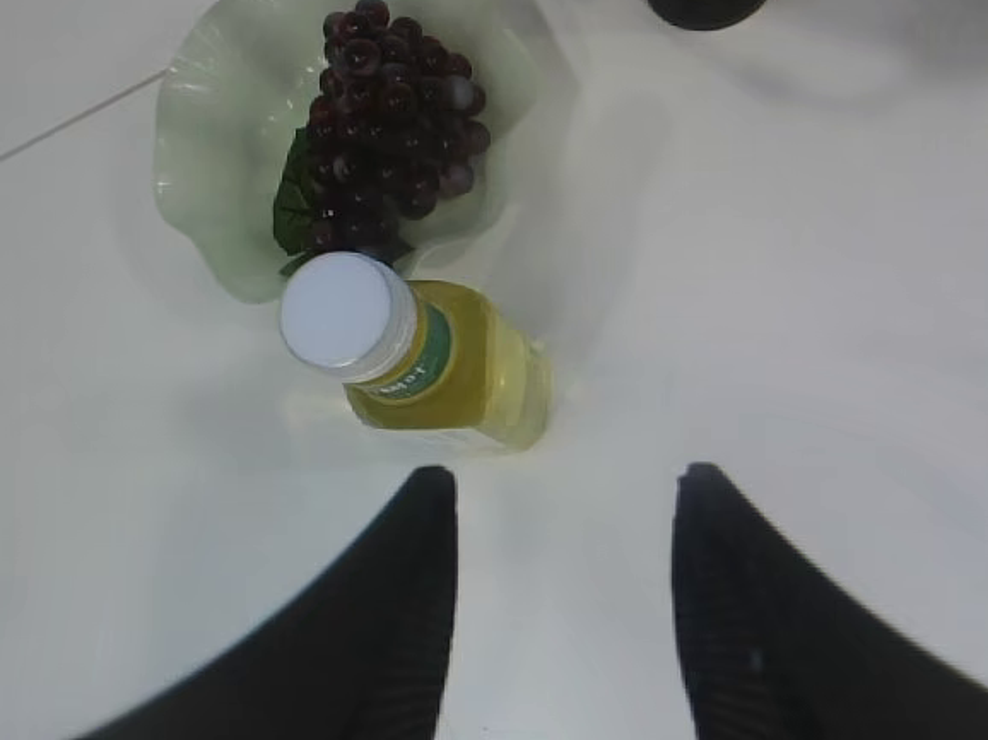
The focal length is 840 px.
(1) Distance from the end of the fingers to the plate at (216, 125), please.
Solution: ~17.6 inches.
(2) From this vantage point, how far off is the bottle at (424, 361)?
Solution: ~11.6 inches.
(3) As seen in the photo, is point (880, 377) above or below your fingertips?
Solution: Above.
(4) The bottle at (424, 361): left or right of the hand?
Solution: Left.
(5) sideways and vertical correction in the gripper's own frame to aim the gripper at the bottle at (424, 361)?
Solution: 1.8 inches to the left, 2.1 inches down.
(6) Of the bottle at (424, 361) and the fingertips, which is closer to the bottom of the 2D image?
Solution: The fingertips.
